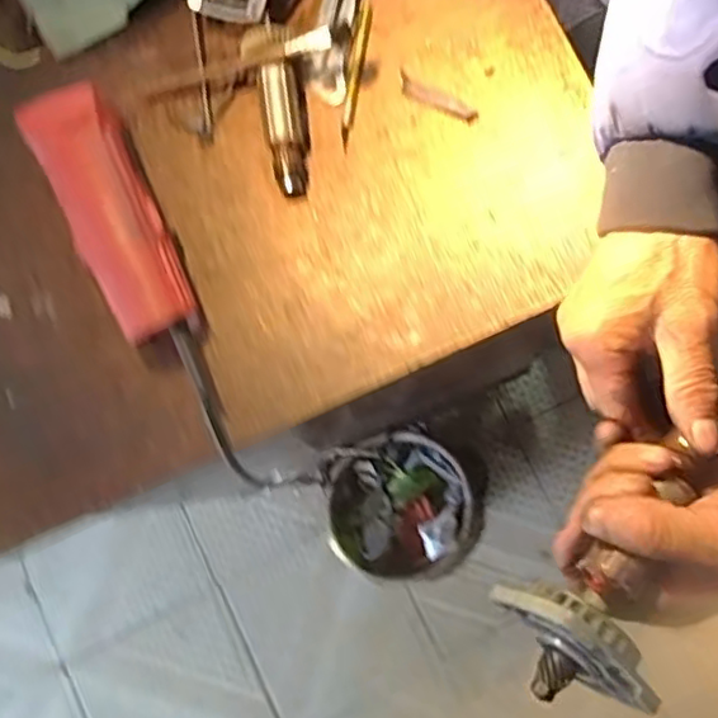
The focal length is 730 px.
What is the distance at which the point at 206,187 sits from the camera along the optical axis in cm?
62.5

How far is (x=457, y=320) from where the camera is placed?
57.1 centimetres

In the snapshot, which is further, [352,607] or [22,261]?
[352,607]

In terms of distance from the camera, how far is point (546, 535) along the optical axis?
4.054ft

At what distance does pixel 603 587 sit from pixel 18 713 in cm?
133.0

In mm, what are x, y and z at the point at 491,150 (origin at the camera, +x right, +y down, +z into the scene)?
(112, -175, 593)

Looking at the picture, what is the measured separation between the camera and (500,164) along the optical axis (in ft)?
1.94

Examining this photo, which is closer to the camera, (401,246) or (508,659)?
(401,246)

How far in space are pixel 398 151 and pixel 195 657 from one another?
1.06 meters

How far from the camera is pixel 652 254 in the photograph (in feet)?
1.07

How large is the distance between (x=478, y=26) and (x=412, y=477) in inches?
27.26

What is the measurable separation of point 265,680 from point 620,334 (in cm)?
110.0

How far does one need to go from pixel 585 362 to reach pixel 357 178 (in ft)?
1.05

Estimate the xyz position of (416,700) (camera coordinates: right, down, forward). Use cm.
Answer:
(10.3, 56.7, 125.4)

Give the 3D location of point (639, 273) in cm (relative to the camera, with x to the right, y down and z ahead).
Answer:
(13.2, -4.0, 32.7)

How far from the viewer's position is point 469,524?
1083 millimetres

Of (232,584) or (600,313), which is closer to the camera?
(600,313)

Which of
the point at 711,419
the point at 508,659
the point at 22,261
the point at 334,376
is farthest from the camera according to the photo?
the point at 508,659

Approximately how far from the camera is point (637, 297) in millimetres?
326

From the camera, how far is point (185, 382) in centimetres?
59.0

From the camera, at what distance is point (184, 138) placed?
0.63 m

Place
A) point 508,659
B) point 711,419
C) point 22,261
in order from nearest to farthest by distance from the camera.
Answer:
point 711,419
point 22,261
point 508,659

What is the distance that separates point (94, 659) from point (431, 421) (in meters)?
0.70
